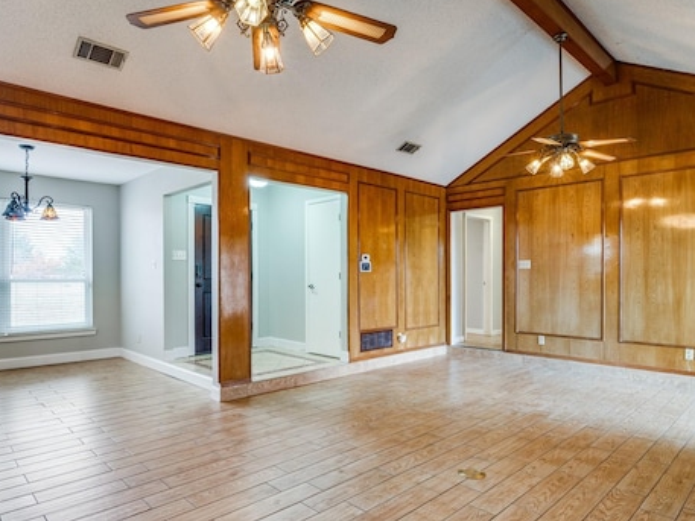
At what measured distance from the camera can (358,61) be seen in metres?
4.14

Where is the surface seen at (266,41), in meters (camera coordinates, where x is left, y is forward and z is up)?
(0.43, 2.35, 1.15)

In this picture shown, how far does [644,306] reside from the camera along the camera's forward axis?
5549 millimetres

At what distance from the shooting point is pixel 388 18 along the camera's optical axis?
3.76 m

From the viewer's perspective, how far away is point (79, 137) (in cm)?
365

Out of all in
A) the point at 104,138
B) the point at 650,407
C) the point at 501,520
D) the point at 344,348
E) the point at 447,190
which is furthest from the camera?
the point at 447,190

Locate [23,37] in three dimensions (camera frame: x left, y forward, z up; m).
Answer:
(2.20, 2.96, 1.51)

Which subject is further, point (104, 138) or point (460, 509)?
point (104, 138)

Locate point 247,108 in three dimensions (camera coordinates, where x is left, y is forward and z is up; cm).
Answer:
(98, 432, 148)

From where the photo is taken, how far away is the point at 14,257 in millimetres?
6044

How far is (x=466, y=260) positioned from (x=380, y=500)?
5919mm

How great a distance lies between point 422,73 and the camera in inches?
182

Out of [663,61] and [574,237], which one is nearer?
[663,61]

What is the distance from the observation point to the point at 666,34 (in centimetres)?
432

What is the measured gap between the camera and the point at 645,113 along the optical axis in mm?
5599

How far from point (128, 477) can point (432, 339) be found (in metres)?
5.09

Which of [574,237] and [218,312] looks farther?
[574,237]

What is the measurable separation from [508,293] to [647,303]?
1687 millimetres

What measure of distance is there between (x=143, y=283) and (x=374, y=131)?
12.8 feet

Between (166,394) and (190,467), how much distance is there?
6.54ft

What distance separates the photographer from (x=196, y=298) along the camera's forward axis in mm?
6663

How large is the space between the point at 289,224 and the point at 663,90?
5212mm

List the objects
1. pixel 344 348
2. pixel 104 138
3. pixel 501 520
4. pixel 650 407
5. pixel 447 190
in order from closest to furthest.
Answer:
1. pixel 501 520
2. pixel 104 138
3. pixel 650 407
4. pixel 344 348
5. pixel 447 190
